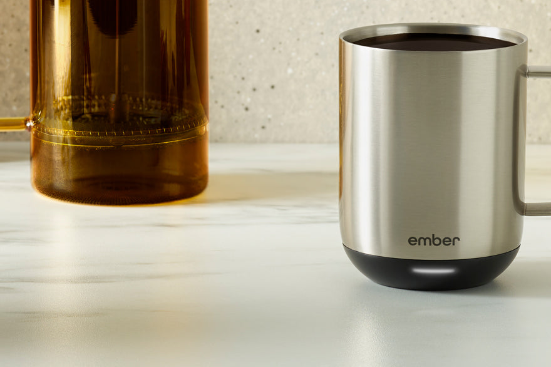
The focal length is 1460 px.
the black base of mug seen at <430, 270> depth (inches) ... 24.1
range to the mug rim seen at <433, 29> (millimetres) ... 647
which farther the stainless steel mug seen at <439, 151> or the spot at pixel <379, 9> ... spot at pixel <379, 9>
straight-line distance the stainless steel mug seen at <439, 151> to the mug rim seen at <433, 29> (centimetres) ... 7.2
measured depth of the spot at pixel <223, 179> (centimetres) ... 80.9
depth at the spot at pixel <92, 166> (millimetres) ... 743
